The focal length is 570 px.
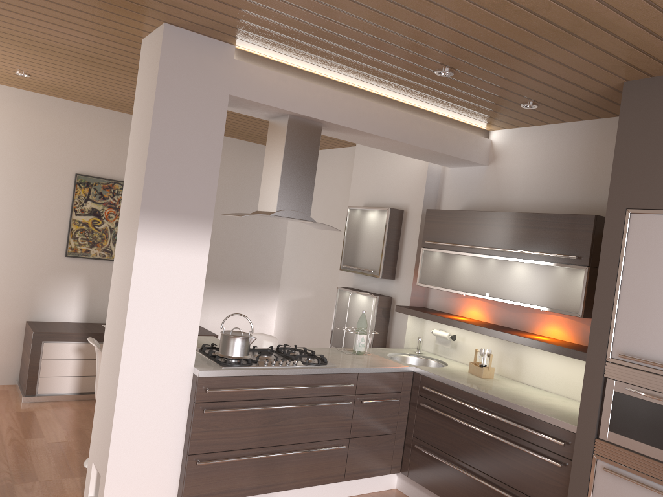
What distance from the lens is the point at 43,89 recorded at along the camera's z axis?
16.6 feet

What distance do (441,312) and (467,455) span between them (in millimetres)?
1268

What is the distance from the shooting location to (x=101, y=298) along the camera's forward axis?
571 cm

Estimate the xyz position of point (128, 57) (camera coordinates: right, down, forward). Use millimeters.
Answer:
(-1301, -1226, 3679)

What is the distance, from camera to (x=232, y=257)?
6.46 meters

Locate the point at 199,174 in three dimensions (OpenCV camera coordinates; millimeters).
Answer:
(-719, -403, 3118)

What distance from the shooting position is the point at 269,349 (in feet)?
12.9

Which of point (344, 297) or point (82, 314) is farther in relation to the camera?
point (82, 314)

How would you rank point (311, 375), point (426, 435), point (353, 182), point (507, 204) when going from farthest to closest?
point (353, 182), point (507, 204), point (426, 435), point (311, 375)

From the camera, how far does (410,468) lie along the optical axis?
156 inches

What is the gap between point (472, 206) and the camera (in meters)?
4.48

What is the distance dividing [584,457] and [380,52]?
2311 millimetres

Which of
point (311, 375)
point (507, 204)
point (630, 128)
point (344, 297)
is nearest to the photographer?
point (630, 128)

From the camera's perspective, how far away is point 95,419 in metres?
3.26

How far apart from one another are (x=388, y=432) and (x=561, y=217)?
71.8 inches

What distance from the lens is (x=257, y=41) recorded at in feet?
10.0

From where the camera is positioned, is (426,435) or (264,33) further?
(426,435)

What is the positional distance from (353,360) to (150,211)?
68.7 inches

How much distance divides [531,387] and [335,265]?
2575 millimetres

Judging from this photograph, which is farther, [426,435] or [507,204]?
[507,204]

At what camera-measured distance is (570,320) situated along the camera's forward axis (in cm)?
369

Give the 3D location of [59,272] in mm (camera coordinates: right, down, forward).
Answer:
(-2594, 231, 5471)

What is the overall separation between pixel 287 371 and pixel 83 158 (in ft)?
11.0
